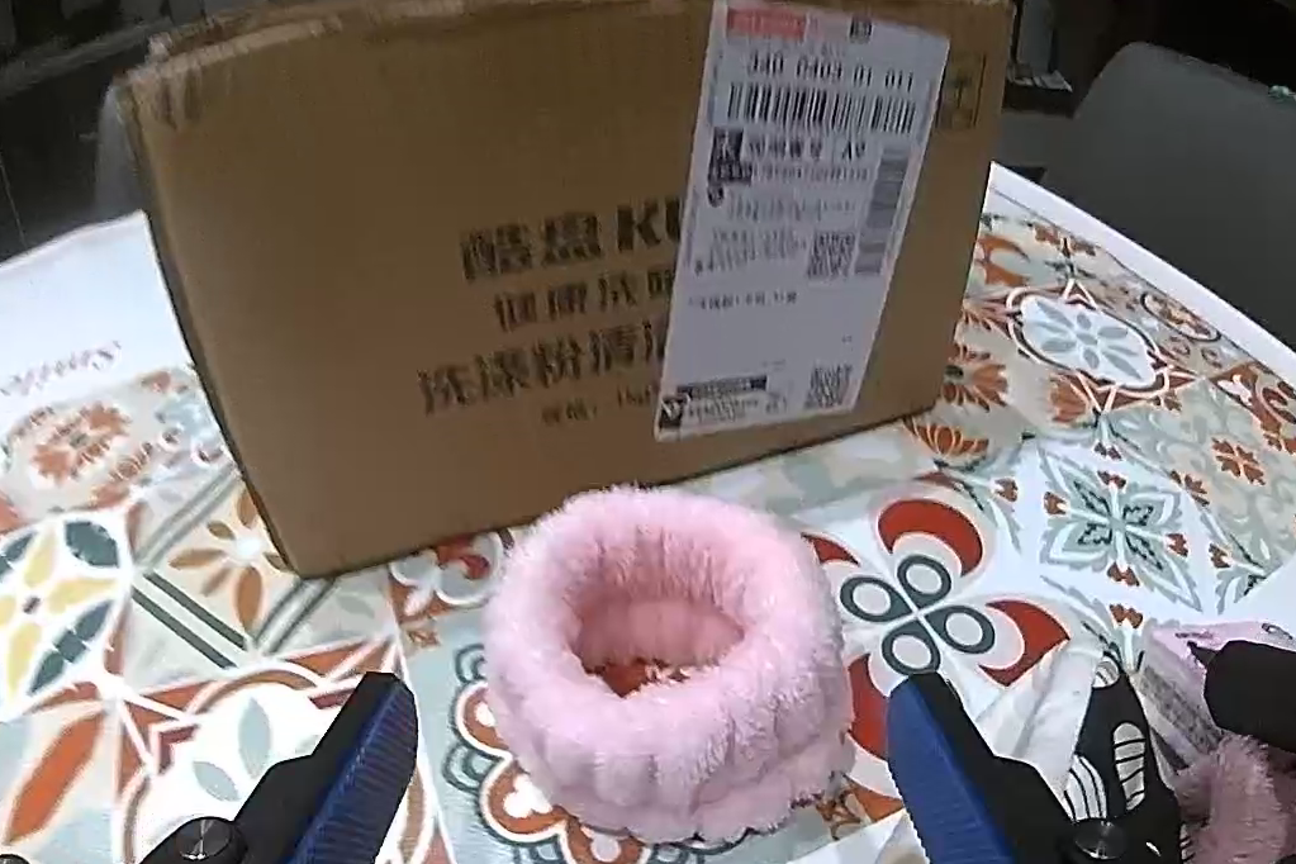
width (the fluffy pink scrunchie): 7 cm.
distance from camera to the cardboard box at (x=417, y=194): 15 cm.
